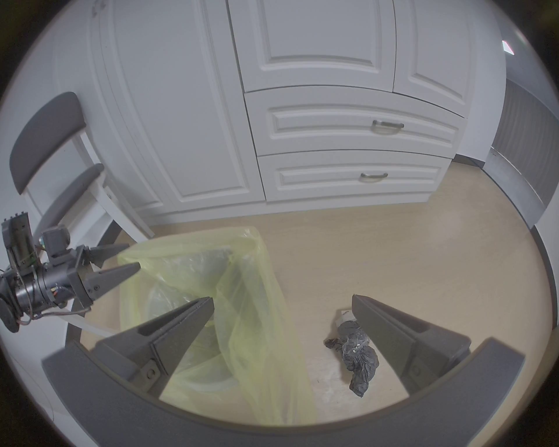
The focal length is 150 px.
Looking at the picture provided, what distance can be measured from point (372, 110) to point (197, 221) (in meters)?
0.78

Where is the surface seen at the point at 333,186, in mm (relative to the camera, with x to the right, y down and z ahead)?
(192, -132, 514)

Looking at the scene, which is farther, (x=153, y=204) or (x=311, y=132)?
(x=153, y=204)

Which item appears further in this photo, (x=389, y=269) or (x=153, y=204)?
(x=153, y=204)

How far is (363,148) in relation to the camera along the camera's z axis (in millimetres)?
402

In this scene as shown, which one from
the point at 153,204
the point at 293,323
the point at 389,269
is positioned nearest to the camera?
the point at 293,323

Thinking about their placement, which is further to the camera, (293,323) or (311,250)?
(311,250)

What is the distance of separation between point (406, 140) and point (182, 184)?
31.27 inches

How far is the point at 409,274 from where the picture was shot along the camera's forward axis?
15.23 inches

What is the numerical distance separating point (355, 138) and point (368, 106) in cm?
9.8

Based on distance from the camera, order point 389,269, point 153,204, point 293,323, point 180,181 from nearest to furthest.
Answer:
point 293,323
point 389,269
point 180,181
point 153,204

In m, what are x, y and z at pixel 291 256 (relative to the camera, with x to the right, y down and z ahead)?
(0.040, 0.109, 0.493)

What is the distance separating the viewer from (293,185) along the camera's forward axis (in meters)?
0.52

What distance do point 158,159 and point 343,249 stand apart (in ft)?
2.31

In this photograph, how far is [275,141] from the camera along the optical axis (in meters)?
0.40

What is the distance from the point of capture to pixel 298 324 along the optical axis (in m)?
0.35

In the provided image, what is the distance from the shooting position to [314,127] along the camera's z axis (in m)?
0.36

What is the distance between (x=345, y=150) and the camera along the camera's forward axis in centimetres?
41.2

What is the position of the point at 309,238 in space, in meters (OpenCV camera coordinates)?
(0.106, 0.053, 0.534)

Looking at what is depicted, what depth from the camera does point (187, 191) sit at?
0.52 metres

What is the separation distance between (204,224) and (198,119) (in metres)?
0.44

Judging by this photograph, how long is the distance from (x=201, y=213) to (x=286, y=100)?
1.774 feet

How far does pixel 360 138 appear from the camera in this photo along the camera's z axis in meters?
0.38
